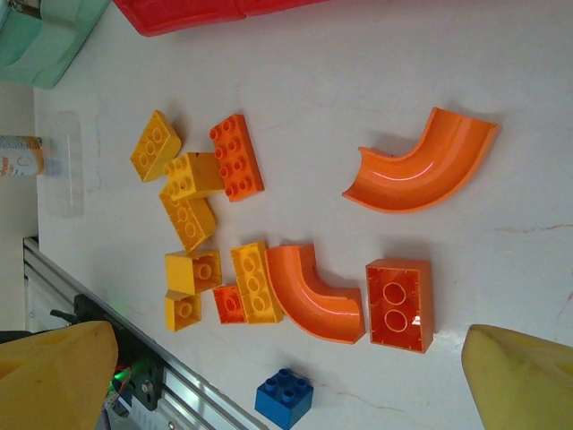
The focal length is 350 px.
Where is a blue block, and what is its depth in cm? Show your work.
Location: (283, 400)
Endpoints: (264, 383), (306, 413)
Apparent size = sqrt((306 - 264)**2 + (413 - 383)**2) = 52 px
True size ~ 3.8 cm
Distance = focal length * true size / apparent size = 350 * 3.8 / 52 = 25.6 cm
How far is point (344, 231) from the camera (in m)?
0.24
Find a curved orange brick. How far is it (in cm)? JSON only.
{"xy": [410, 183], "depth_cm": 19.7}
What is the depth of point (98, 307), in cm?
46.9
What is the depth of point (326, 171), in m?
0.24
